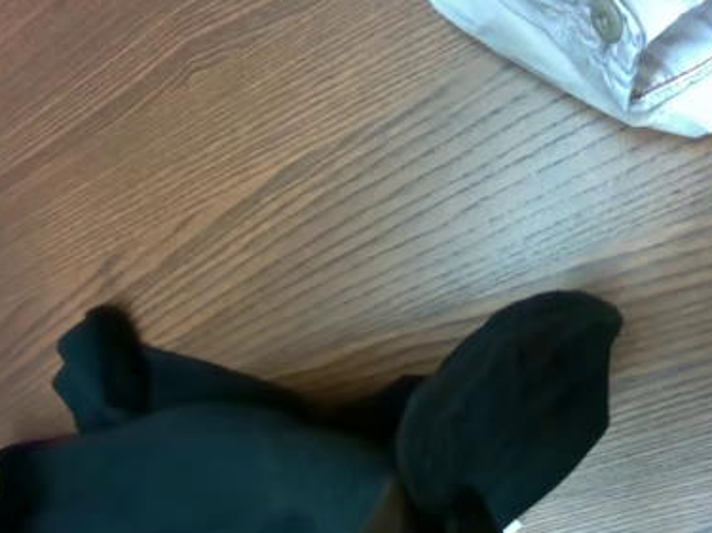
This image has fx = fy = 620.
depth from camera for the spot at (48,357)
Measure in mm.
approximately 502 mm
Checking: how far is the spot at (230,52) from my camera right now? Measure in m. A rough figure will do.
approximately 0.41 m
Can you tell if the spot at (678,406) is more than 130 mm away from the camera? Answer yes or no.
yes
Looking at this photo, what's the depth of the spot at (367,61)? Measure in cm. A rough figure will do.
approximately 37 cm
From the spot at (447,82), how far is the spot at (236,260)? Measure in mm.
approximately 180 mm
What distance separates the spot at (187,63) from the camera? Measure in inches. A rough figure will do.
approximately 17 in
